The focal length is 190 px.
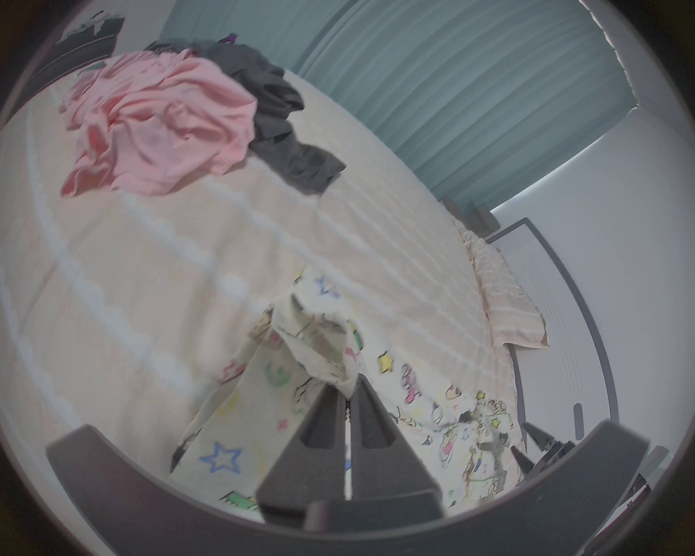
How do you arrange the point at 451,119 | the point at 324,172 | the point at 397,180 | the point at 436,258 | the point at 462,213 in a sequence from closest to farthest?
1. the point at 324,172
2. the point at 436,258
3. the point at 397,180
4. the point at 451,119
5. the point at 462,213

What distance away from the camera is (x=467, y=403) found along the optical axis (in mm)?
253

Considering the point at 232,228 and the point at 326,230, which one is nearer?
the point at 232,228

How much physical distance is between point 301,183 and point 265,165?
59mm

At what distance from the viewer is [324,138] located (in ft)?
1.28

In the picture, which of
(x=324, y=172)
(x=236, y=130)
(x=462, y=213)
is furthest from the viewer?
(x=462, y=213)

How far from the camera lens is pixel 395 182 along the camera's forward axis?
0.57 m

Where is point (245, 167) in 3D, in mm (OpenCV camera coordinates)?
(-127, -140, 198)

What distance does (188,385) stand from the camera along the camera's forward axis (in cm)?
8.8

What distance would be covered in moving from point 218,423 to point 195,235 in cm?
14.3

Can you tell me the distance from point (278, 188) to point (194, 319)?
0.592 ft

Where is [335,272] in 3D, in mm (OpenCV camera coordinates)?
(-13, -6, 210)

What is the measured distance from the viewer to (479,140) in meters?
0.95

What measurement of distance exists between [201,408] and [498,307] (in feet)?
2.78

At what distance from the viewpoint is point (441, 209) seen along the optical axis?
0.94 m

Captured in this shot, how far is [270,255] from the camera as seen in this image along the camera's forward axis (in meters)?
0.17

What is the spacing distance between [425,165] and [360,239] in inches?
52.07

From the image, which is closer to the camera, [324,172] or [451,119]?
[324,172]

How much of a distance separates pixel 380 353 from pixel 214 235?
19.3 centimetres

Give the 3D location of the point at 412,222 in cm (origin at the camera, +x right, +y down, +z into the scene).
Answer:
(17.5, -15.1, 47.6)

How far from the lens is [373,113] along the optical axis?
3.211ft

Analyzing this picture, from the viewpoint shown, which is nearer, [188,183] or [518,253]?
[188,183]

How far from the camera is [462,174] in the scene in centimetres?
118.6
